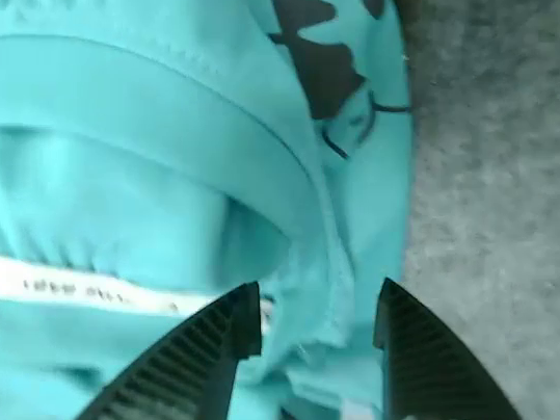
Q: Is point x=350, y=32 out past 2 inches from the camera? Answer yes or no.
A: yes
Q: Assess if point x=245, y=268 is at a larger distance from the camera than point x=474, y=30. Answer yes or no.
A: no
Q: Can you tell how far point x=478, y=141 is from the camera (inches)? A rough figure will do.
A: 7
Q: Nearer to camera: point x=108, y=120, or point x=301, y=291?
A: point x=108, y=120
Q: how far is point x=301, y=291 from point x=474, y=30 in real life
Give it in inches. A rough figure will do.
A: 4
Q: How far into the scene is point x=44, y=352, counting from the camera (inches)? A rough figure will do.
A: 5
